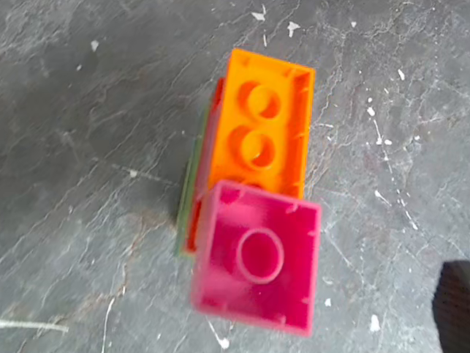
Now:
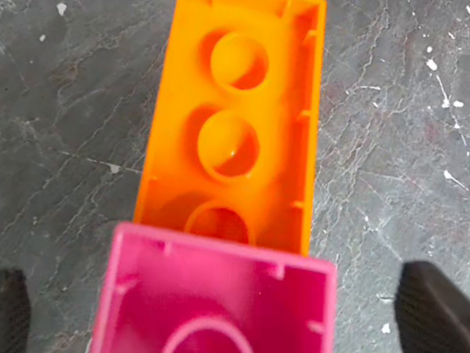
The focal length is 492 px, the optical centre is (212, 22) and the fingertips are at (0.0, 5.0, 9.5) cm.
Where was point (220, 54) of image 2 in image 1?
[252, 97]
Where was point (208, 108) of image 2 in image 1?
[244, 128]
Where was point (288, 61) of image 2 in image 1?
[290, 104]
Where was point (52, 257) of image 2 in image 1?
[84, 238]
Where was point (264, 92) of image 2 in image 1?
[277, 121]
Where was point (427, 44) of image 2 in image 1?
[369, 96]
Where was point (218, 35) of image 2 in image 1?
[251, 85]
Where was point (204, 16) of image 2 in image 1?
[241, 73]
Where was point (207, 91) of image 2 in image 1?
[243, 118]
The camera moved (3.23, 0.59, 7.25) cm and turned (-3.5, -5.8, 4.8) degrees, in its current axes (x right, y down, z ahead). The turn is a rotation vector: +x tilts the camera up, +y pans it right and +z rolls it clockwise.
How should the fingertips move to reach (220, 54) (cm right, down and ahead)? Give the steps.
Same point in image 1: (252, 97)
Lens distortion: small
Without the rotation = (252, 97) rotated by (3.5, 5.8, -4.8) degrees = (307, 62)
Disparity in x = 307 − 220 = 87 px
Pixels from centre = 307 − 212 = 95 px
Depth = (focal length × move right − pixels from centre × move ahead) / disparity = (492 × 3.23 − 95 × 7.25) / 87 = (1589.16 − 688.75) / 87 = 900.41 / 87 = 10.3 cm
Right of the camera = (x − centre x) × depth / focal length = (220 − 212) × 10.3 / 492 = 0.2 cm
Down from the camera = (y − centre y) × depth / focal length = (54 − 22) × 10.3 / 492 = 0.7 cm
Offset = (right, down, depth) − fingertips = (0.2, 0.7, 10.3) − (0.0, 5.0, 9.5) = (0.2, -4.3, 0.8) cm
Between the fingers? no
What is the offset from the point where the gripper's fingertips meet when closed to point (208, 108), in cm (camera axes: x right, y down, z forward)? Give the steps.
Same point in image 1: (244, 128)
Lens distortion: small
Without the rotation = (244, 128) rotated by (3.5, 5.8, -4.8) degrees = (301, 93)
Disparity in x = 301 − 208 = 93 px
Pixels from centre = 301 − 212 = 89 px
Depth = (focal length × move right − pixels from centre × move ahead) / disparity = (492 × 3.23 − 89 × 7.25) / 93 = (1589.16 − 645.25) / 93 = 943.91 / 93 = 10.1 cm
Right of the camera = (x − centre x) × depth / focal length = (208 − 212) × 10.1 / 492 = -0.1 cm
Down from the camera = (y − centre y) × depth / focal length = (108 − 22) × 10.1 / 492 = 1.8 cm
Offset = (right, down, depth) − fingertips = (-0.1, 1.8, 10.1) − (0.0, 5.0, 9.5) = (-0.1, -3.2, 0.6) cm
Between the fingers? no
